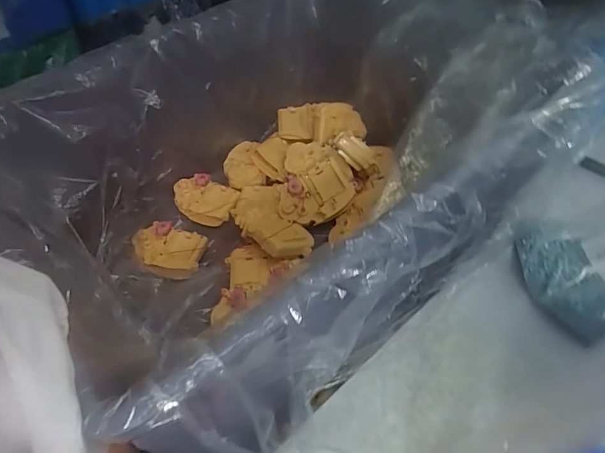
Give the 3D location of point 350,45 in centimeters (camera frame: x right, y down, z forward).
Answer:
(6.8, -26.6, 64.1)

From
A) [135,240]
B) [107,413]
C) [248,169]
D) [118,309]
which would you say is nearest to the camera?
[107,413]

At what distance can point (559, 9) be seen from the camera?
1.574 ft

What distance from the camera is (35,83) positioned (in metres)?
0.462

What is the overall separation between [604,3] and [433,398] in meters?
0.426

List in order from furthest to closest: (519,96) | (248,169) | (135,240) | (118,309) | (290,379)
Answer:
(248,169) → (135,240) → (118,309) → (519,96) → (290,379)

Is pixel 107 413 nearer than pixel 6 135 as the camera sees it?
Yes

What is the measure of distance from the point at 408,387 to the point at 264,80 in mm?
486

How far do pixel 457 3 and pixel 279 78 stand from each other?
26.7cm

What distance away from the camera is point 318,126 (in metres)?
0.638

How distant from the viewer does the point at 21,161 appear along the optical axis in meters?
0.441

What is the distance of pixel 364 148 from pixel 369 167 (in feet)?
0.095

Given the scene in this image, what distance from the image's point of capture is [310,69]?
67.0 cm

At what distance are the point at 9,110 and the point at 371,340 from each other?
1.445 ft

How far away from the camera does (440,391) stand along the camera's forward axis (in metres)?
0.363

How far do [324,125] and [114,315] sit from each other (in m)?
0.393

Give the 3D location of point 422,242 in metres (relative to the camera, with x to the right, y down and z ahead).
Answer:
(0.083, 0.012, 0.307)

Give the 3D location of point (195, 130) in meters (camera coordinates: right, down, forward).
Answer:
(-0.159, -0.142, 0.622)

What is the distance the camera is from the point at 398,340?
1.273 feet

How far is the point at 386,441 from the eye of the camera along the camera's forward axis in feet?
1.103

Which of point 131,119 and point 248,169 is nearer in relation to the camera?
point 131,119

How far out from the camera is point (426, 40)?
51.6cm

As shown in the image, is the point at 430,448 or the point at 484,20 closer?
the point at 430,448
